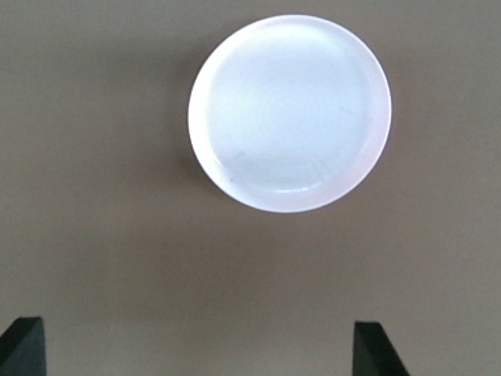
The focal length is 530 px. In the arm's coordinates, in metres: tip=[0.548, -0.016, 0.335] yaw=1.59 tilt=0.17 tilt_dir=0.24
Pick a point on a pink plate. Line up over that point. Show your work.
Pink plate: at (291, 114)
Going straight down, the gripper lands at: (208, 106)
Error right in the image ≈ 0.077 m
Error up in the image ≈ -0.010 m
Image right, in the arm's axes = (cos(yaw), sin(yaw)) = (cos(1.59), sin(1.59)) = (-0.019, 1.000)
Image up, in the arm's axes = (-sin(yaw), cos(yaw)) = (-1.000, -0.019)
Move = error right · image right + error up · image up = 0.077 · (-0.019, 1.000) + (-0.010) · (-1.000, -0.019) = (0.009, 0.077) m
Target = tip + move = (0.548, -0.016) + (0.009, 0.077) = (0.557, 0.061) m
Distance to move = √(0.009² + 0.077²) = 0.078 m
Lined up before the move (within 0.02 m)? 0.078 ≥ 0.02, so no
